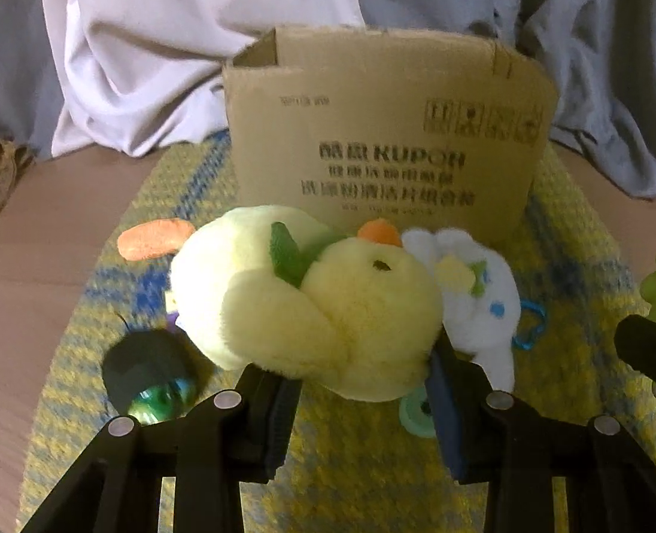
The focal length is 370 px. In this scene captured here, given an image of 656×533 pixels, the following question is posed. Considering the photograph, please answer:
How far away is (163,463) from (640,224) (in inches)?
19.43

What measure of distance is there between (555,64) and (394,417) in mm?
482

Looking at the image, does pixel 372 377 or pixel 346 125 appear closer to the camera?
pixel 372 377

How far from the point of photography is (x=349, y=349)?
9.8cm

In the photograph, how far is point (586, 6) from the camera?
29.8 centimetres

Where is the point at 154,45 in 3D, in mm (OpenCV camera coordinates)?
(-234, -278, 377)

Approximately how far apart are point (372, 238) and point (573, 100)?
512mm

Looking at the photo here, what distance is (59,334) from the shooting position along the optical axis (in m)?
0.262

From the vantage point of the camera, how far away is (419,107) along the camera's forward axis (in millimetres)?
215

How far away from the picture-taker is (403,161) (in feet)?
0.815

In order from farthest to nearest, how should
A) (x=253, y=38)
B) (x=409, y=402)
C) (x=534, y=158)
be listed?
(x=253, y=38) > (x=534, y=158) > (x=409, y=402)

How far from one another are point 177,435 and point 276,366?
0.103 feet

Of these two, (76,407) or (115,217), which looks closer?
(76,407)

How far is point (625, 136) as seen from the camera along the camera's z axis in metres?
0.379

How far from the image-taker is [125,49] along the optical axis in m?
0.365

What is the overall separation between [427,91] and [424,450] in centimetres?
22.1

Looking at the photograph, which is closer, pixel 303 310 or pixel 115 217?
pixel 303 310

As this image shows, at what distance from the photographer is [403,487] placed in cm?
18.2

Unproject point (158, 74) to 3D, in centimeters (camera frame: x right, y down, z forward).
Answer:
(-23.8, -25.3, 41.4)

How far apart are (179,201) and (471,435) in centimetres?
37.1

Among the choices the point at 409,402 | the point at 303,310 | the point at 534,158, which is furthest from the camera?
the point at 534,158

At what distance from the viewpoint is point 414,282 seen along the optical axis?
108 millimetres

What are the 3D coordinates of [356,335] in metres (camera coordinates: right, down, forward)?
(0.007, 0.019, 0.098)
